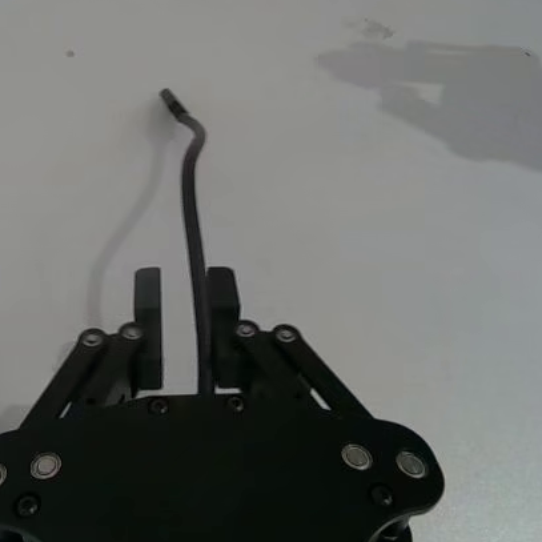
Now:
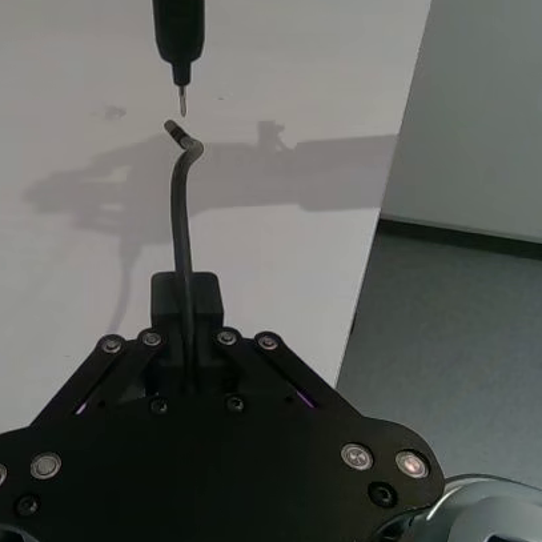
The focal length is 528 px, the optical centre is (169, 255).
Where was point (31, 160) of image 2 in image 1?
[259, 54]
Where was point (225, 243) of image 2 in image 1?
[510, 235]
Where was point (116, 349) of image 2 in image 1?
on the gripper
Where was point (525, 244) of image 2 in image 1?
out of view
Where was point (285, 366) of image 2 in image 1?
on the gripper
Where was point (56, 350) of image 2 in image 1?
[253, 293]
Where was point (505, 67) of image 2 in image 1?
out of view
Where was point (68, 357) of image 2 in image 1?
[268, 307]
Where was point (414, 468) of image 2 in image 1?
on the gripper
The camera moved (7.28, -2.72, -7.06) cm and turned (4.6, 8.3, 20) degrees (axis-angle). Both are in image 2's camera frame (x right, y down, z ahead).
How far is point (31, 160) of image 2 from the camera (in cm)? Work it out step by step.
Same point in image 1: (259, 54)
Lens distortion: small
Corrected for the turn = (259, 54) rotated by (-4.6, -8.3, -20) degrees = (117, 96)
Disparity in x = 117 - 31 = 86 px
Pixels from centre = 117 - 169 = -52 px
Depth = (focal length * move right - pixels from centre * move ahead) / disparity = (528 * 7.28 - (-52) * (-7.06)) / 86 = (3843.84 - 367.12) / 86 = 3476.72 / 86 = 40.4 cm
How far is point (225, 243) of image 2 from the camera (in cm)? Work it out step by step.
Same point in image 1: (510, 235)
Lens distortion: small
Corrected for the turn = (510, 235) rotated by (-4.6, -8.3, -20) degrees = (392, 183)
Disparity in x = 392 - 225 = 167 px
Pixels from centre = 392 - 169 = 223 px
Depth = (focal length * move right - pixels from centre * move ahead) / disparity = (528 * 7.28 - 223 * (-7.06)) / 167 = (3843.84 - (-1574.38)) / 167 = 5418.22 / 167 = 32.4 cm
